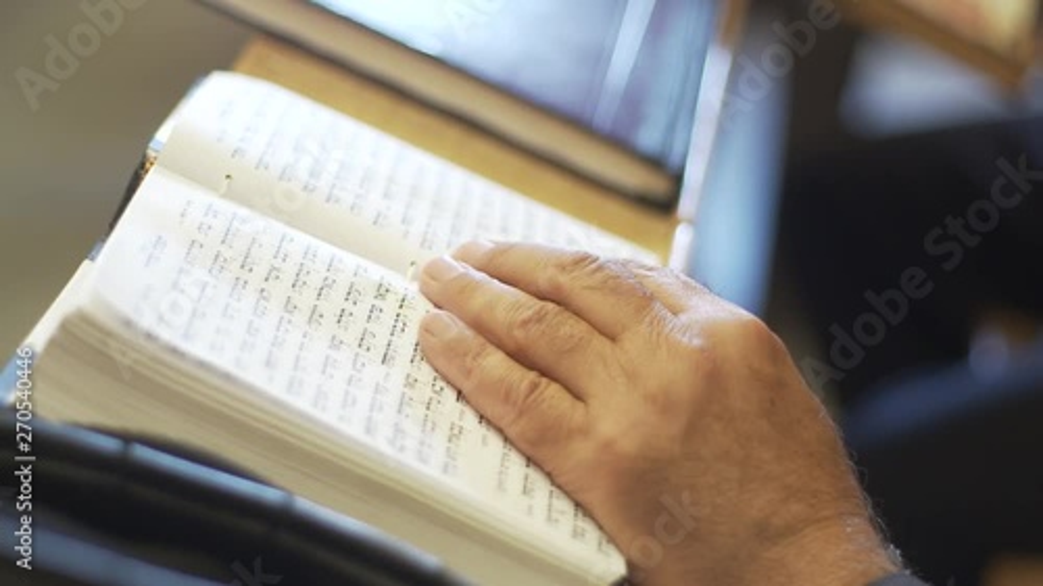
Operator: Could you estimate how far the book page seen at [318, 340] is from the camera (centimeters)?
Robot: Around 53.7 centimetres.
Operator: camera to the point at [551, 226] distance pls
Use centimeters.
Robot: The depth is 66.5 centimetres.
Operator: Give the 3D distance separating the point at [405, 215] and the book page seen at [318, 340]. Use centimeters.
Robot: The distance is about 10.3 centimetres.
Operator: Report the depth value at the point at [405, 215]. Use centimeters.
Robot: 62.9 centimetres or so.
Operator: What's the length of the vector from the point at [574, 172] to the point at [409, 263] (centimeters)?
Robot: The distance is about 12.3 centimetres.
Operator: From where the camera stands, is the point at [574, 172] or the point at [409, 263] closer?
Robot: It looks like the point at [409, 263] is nearer.
